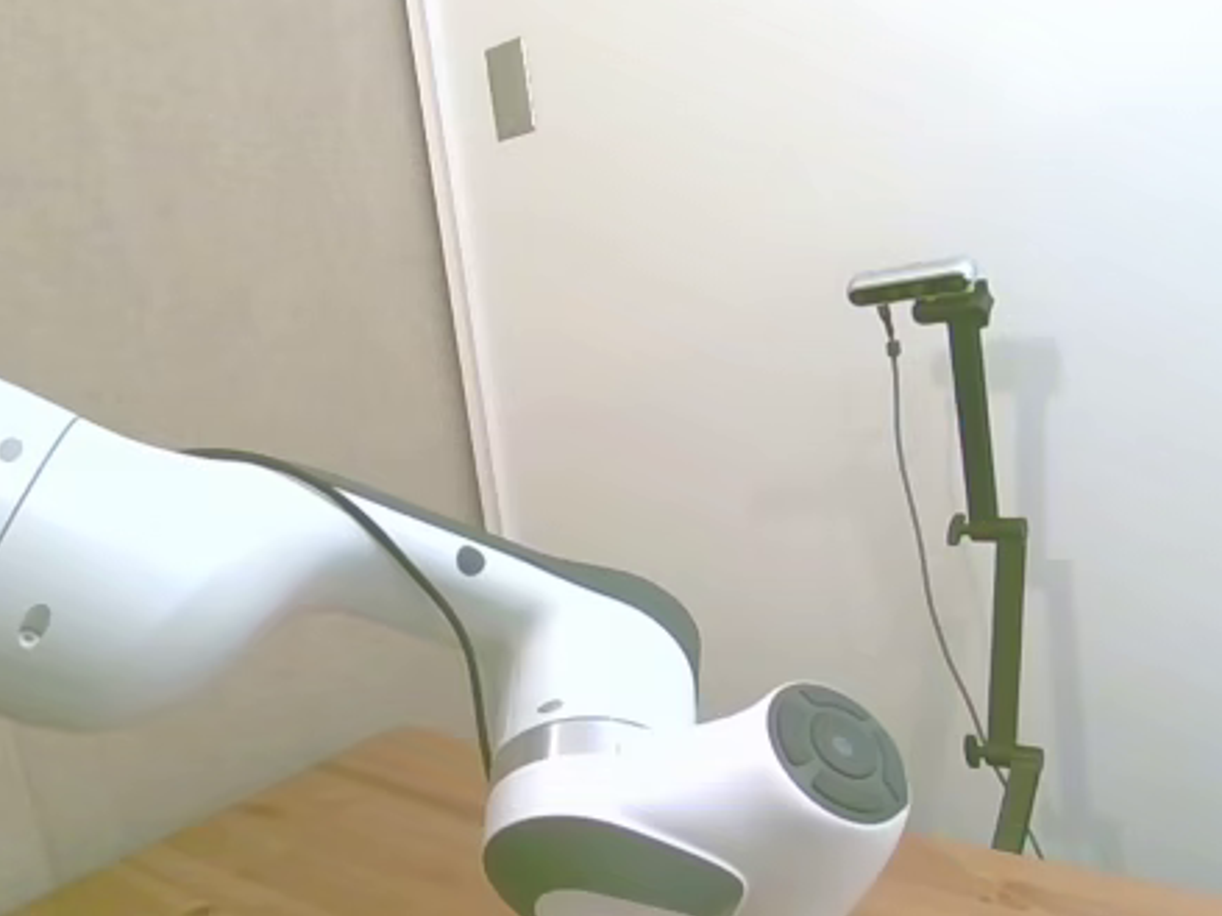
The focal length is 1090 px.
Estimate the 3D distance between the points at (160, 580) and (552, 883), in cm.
19.3
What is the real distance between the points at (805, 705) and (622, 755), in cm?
7.9
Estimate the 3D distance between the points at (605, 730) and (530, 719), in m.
0.037
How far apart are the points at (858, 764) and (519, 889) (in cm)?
14.8
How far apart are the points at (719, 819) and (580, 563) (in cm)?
14.9
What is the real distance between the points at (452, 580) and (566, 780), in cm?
10.8
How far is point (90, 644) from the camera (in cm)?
35.5
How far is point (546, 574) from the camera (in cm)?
51.7
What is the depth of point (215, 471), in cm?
41.4
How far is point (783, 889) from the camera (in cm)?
45.7
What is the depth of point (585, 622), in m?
0.507
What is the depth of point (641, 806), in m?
0.440
